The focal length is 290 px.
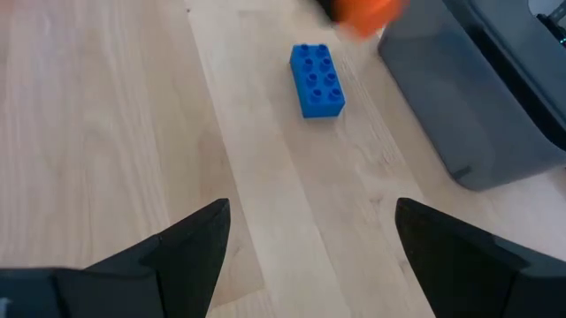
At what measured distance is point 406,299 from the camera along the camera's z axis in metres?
0.191

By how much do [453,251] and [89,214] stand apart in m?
0.197

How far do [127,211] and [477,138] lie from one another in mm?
245

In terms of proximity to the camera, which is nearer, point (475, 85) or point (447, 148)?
point (475, 85)

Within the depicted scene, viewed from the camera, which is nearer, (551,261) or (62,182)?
(551,261)

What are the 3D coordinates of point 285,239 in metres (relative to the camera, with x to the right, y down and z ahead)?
(0.000, 0.053, 0.194)

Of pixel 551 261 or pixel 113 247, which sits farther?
pixel 113 247

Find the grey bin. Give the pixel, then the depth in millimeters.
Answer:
(478, 97), 195 millimeters

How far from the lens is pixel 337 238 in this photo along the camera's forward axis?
0.201 m

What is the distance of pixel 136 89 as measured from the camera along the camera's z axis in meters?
0.223

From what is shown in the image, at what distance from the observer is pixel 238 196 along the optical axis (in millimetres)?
201

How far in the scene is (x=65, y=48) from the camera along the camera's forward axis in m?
0.228

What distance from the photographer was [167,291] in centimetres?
6.3

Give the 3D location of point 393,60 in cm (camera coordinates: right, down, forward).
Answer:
(10.2, -9.5, 27.1)

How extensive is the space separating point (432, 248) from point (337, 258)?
4.68 inches

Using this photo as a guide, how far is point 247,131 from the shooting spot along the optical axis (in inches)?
8.86

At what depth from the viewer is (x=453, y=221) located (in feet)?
0.273

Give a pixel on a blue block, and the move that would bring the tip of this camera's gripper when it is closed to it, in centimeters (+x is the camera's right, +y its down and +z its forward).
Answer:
[316,81], offset (1.4, -8.2, 12.1)

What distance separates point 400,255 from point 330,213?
5.8 cm
